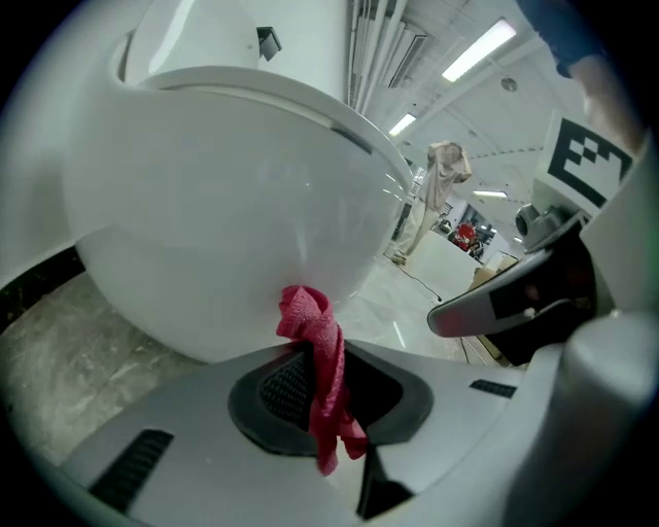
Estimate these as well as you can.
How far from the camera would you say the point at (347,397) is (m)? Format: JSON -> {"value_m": 0.080}
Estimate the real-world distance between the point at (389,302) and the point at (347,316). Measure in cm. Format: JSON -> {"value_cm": 31.9}
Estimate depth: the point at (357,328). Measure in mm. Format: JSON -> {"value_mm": 511}
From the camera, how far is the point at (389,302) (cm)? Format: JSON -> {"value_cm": 74.3}
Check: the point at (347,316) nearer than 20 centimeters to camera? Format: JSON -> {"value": false}
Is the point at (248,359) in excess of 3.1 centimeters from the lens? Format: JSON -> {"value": true}
